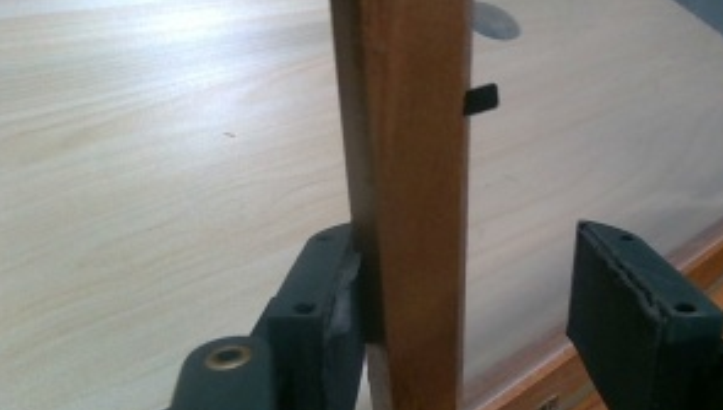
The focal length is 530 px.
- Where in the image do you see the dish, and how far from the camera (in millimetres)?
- I don't see the dish anywhere in the frame.
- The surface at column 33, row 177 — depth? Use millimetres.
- The camera's distance to the surface at column 33, row 177 comes out to 230 millimeters.
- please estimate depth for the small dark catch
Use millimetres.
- The camera is separated from the small dark catch by 85 millimeters.
